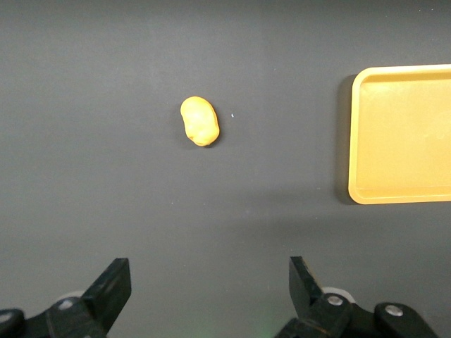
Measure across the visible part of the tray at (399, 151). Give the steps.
Physical size ≈ 26.0 cm
Edge pixels: (399, 67), (399, 202)
Apparent size = 202 - 67 = 135 px
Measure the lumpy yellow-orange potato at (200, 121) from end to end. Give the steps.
Physical size ≈ 9.1 cm
Edge pixels: (194, 96), (206, 145)
Apparent size = √((206 - 194)² + (145 - 96)²) = 50 px
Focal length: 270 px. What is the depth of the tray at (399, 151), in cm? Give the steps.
Depth = focal length × physical size / apparent size = 270 × 26.0 / 135 = 52.0 cm
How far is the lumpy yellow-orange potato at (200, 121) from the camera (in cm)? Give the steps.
Depth = focal length × physical size / apparent size = 270 × 9.1 / 50 = 49.1 cm
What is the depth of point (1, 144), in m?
0.552
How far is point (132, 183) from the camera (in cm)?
56.6
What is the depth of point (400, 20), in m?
0.507
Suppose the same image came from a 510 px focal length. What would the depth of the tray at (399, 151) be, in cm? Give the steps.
Depth = focal length × physical size / apparent size = 510 × 26.0 / 135 = 98.2 cm
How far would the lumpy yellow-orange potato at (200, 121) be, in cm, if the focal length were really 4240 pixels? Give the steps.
Depth = focal length × physical size / apparent size = 4240 × 9.1 / 50 = 771.7 cm
